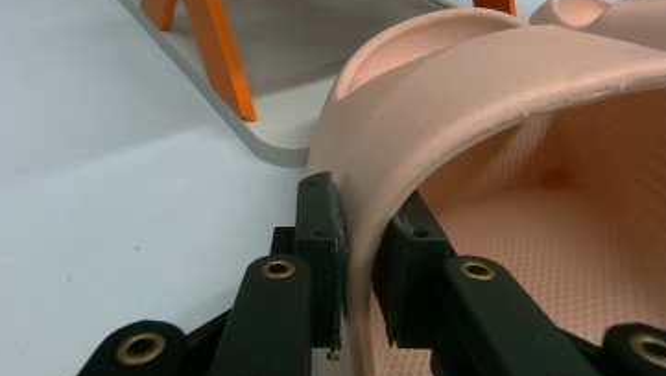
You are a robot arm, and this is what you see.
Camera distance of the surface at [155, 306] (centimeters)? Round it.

About 14cm from the camera.

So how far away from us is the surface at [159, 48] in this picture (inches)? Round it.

10in.

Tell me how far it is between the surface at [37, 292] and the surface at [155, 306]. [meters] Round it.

Best guess: 0.04m.

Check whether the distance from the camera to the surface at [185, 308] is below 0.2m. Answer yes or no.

yes

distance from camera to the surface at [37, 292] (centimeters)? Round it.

I'd estimate 13cm.

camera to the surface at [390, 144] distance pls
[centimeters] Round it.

9cm, roughly.

